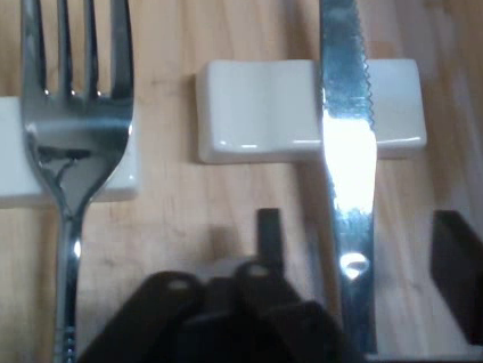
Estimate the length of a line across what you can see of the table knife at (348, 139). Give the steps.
True span: about 1.7 cm
Edge pixels: (322, 141), (374, 138)
Span in pixels = sqrt((374 - 322)^2 + (141 - 138)^2) = 52 px
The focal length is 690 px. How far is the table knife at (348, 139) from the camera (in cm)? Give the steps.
Distance from the camera = focal length * true span / span in pixels = 690 * 1.7 / 52 = 22.6 cm
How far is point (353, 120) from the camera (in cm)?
22.2
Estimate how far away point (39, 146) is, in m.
0.20
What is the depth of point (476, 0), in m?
0.24
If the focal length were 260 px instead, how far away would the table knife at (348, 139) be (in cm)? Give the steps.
Distance from the camera = focal length * true span / span in pixels = 260 * 1.7 / 52 = 8.5 cm
